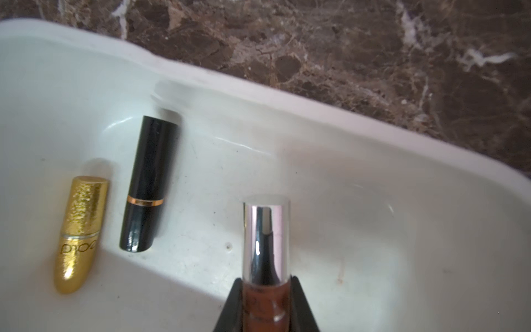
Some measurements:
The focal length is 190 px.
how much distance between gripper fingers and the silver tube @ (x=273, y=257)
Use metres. The distance separating the silver tube @ (x=273, y=257) from the fingertips is 0.022 m.
